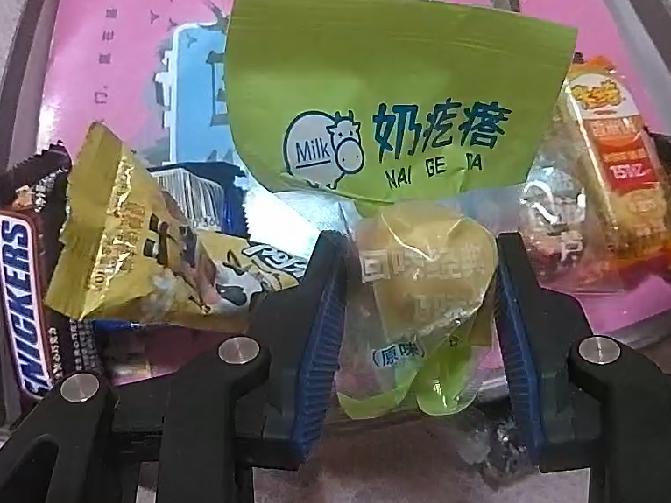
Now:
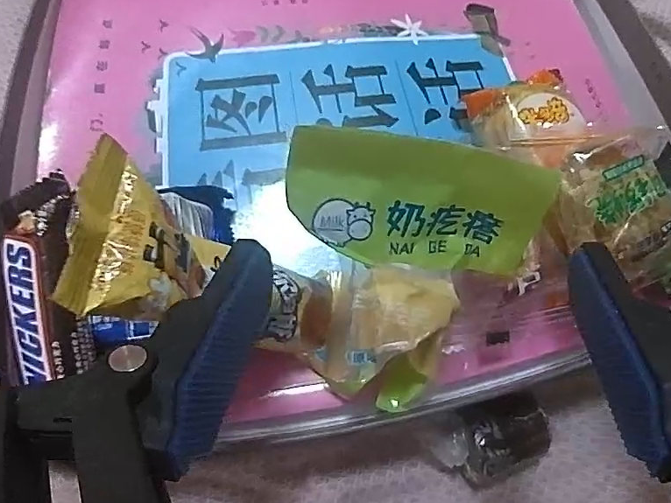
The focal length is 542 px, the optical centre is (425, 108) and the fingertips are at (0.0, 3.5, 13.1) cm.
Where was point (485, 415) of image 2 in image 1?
[508, 409]
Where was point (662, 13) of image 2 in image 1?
out of view
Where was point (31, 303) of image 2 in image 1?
[27, 286]
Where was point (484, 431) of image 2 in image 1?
[507, 427]
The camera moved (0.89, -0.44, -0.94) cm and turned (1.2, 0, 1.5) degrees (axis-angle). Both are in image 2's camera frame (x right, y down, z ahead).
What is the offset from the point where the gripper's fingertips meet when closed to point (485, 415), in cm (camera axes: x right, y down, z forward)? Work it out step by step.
Match in image 1: (508, 409)
Lens distortion: too large to triangulate
Depth by eye: about 16.2 cm
Right of the camera: about 2.0 cm
Down from the camera: about 10.4 cm
From the fingertips = (right, down, depth) - fingertips = (2.0, 10.4, 16.2) - (0.0, 3.5, 13.1) = (2.0, 6.9, 3.1) cm
Would the fingertips close on that exact spot? no
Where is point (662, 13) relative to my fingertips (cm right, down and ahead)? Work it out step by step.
Match in image 1: out of view, so can't triangulate
Depth by eye: about 30.9 cm
Right of the camera: about 14.7 cm
Down from the camera: about -5.9 cm
From the fingertips = (right, down, depth) - fingertips = (14.7, -5.9, 30.9) - (0.0, 3.5, 13.1) = (14.7, -9.4, 17.8) cm
Would the fingertips close on that exact spot? no
